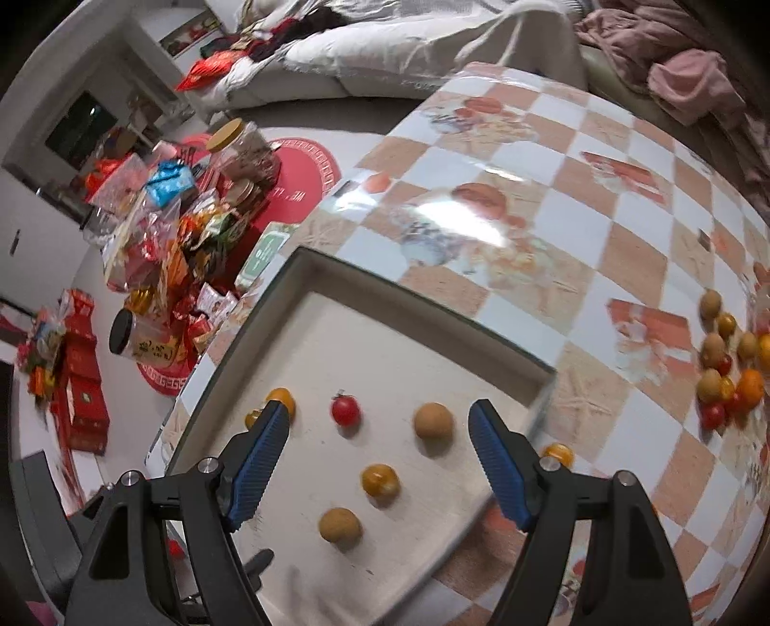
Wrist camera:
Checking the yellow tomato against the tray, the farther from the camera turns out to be the tray.
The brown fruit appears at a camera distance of 0.164 m.
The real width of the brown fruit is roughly 0.026 m.
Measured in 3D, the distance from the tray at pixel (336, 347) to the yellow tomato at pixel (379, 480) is 0.102 m.
